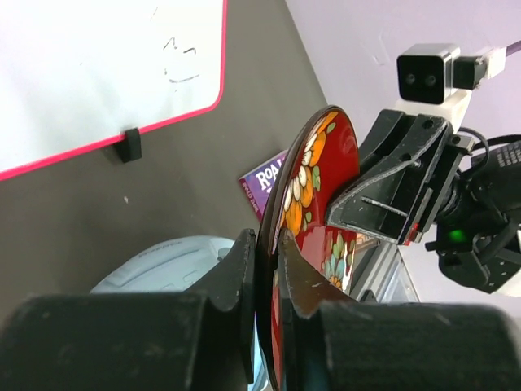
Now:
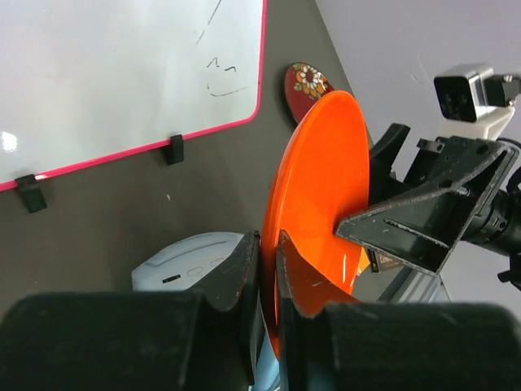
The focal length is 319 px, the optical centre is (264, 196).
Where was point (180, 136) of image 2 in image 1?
[135, 130]
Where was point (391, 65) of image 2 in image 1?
[352, 46]
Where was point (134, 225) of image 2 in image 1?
[88, 236]
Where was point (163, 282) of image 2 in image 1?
hidden
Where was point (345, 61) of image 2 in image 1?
[305, 41]
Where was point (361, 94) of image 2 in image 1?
[322, 75]
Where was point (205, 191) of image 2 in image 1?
[168, 189]
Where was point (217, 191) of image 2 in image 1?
[181, 189]
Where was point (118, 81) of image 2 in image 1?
[55, 66]
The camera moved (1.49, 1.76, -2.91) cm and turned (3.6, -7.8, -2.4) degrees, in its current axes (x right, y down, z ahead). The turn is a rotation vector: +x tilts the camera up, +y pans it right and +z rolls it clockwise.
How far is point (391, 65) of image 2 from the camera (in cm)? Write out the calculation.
Match in image 1: (352, 46)
Lens distortion: small
Without the rotation = (352, 46) rotated by (-3.6, 7.8, 2.4) degrees = (404, 68)
Shift in x = 404 - 391 = 13 px
Pixels from centre = 404 - 264 = 140 px
Depth = (focal length * move right - pixels from centre * move ahead) / shift = (319 * 1.49 - 140 * (-2.91)) / 13 = (475.31 - (-407.4)) / 13 = 882.71 / 13 = 67.9 cm
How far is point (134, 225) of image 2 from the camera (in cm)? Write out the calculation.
Match in image 1: (88, 236)
Lens distortion: small
Without the rotation = (88, 236) rotated by (-3.6, 7.8, 2.4) degrees = (138, 247)
Shift in y = 247 - 225 = 22 px
Pixels from centre = 247 - 196 = 51 px
Depth = (focal length * move down - pixels from centre * move ahead) / shift = (319 * 1.76 - 51 * (-2.91)) / 22 = (561.44 - (-148.41)) / 22 = 709.85 / 22 = 32.3 cm
